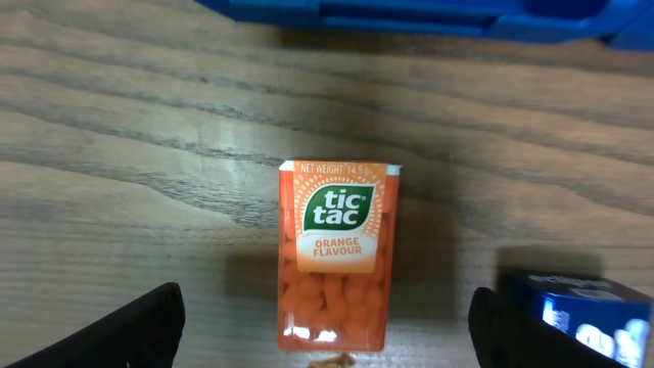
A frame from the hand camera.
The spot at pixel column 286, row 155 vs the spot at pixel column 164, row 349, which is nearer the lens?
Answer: The spot at pixel column 164, row 349.
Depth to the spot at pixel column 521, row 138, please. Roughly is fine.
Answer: 12 cm.
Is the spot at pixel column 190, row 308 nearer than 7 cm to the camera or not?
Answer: No.
